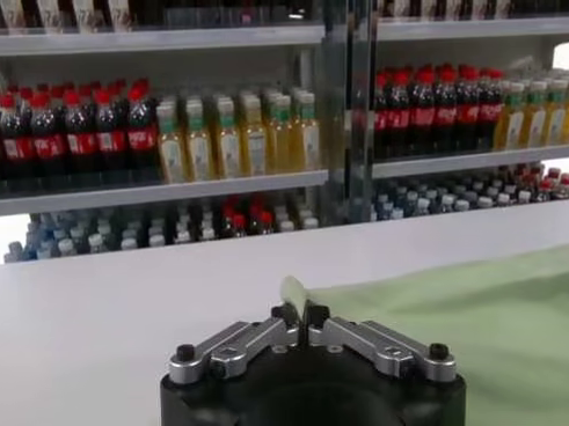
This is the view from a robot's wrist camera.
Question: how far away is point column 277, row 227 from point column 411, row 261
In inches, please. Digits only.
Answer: 27.9

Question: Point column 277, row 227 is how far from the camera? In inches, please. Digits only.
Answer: 44.0

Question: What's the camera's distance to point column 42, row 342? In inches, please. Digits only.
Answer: 12.4

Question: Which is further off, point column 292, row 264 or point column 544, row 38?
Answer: point column 544, row 38

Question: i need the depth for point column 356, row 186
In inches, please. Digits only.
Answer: 37.4

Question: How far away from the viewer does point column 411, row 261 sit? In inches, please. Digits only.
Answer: 16.8

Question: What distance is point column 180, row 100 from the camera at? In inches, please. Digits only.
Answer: 41.5

